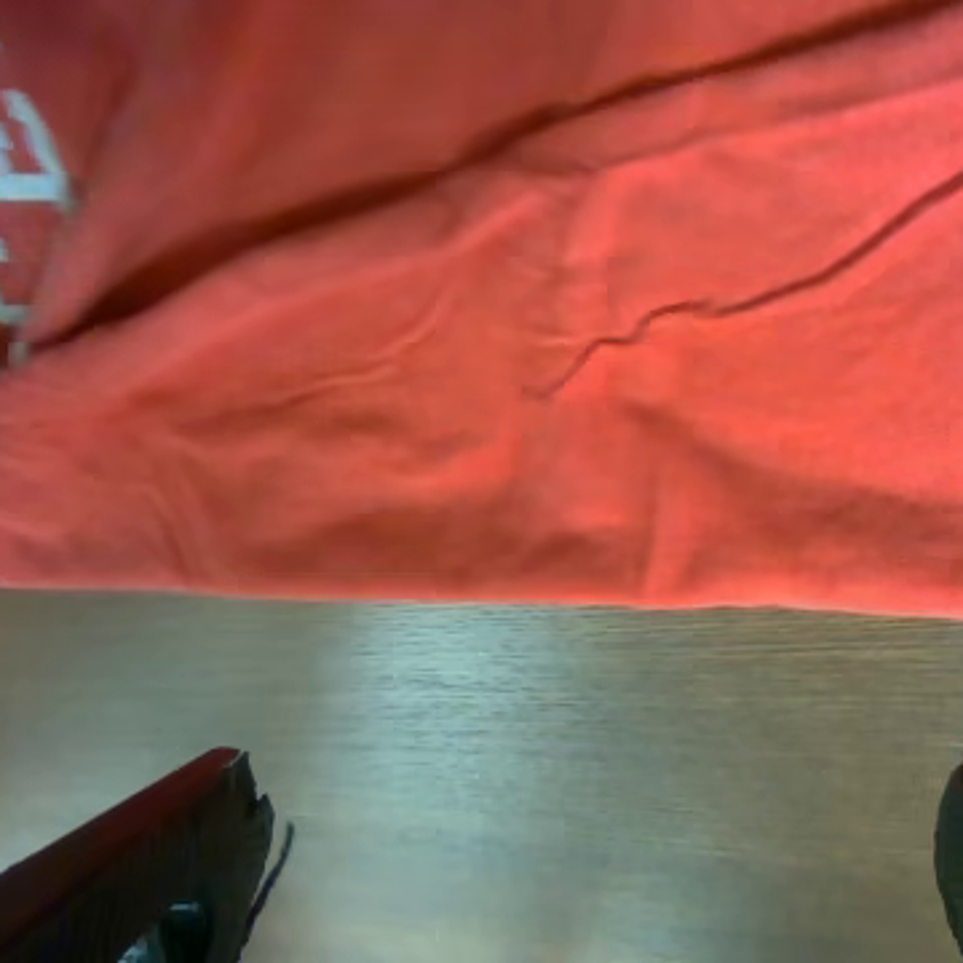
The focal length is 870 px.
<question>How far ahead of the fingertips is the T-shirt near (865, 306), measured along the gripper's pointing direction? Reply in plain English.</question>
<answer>11cm forward.</answer>
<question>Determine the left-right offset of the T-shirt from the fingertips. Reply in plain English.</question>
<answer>Maybe 6cm to the right.</answer>
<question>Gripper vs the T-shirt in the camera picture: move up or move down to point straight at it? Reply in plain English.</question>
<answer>Up, as the camera sees it.</answer>
